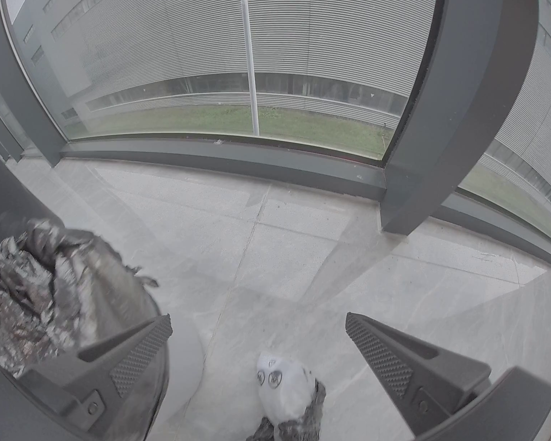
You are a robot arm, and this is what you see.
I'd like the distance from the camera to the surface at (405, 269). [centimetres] about 33.2 centimetres
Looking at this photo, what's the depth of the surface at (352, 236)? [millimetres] about 374 millimetres
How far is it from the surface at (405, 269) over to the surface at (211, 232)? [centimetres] about 40.5 centimetres
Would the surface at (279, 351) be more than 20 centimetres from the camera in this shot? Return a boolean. true
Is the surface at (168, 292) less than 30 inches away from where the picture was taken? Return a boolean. true
